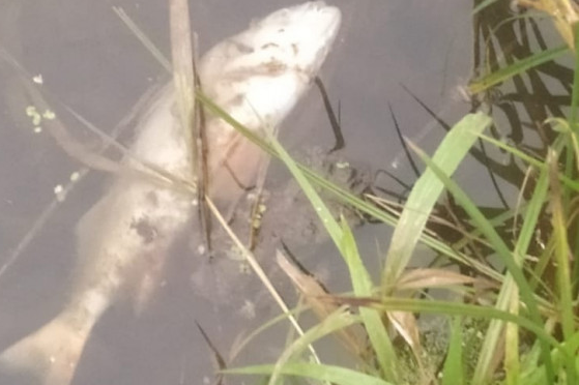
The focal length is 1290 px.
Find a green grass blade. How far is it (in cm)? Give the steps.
Pixel: (351, 261)
Opposite edges: (268, 132), (395, 379)
Span in the image = sqrt((395 - 268)^2 + (379 - 132)^2) = 278 px
Actual span ≈ 20.0 cm
Depth = focal length * actual span / span in the image = 1290 * 20.0 / 278 = 92.8 cm
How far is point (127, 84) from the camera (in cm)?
114.3
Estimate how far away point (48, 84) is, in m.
1.144
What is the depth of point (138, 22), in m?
1.153
